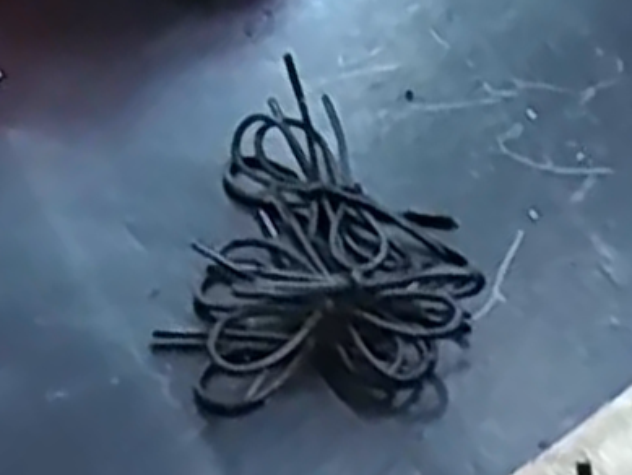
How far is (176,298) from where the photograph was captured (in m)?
0.378

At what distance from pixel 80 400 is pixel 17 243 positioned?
0.212ft

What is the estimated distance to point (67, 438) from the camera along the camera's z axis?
346mm

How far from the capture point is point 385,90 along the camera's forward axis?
44.2 cm

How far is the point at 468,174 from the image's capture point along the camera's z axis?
411mm

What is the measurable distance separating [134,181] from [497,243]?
124 millimetres

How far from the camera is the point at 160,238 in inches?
15.52

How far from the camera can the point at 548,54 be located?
1.476 ft

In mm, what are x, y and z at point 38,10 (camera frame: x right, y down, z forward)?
(-107, -87, 467)

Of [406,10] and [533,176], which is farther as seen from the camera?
[406,10]

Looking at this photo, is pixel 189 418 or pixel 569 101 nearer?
pixel 189 418

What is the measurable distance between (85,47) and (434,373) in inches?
7.65

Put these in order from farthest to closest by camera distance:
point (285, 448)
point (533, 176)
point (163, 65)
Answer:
point (163, 65) > point (533, 176) > point (285, 448)

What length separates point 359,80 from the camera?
44.3 centimetres

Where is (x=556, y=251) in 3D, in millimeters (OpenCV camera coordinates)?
(76, 4, 389)

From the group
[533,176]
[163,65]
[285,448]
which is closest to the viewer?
[285,448]

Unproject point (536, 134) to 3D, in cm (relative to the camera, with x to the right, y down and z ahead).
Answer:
(7.7, -3.6, 42.2)

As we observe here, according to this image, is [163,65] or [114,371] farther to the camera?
[163,65]

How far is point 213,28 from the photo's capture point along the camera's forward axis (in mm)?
467

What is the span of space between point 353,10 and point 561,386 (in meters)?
0.181

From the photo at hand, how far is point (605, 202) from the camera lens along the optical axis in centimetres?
40.4

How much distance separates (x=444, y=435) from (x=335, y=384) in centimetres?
3.4

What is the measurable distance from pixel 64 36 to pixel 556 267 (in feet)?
0.676
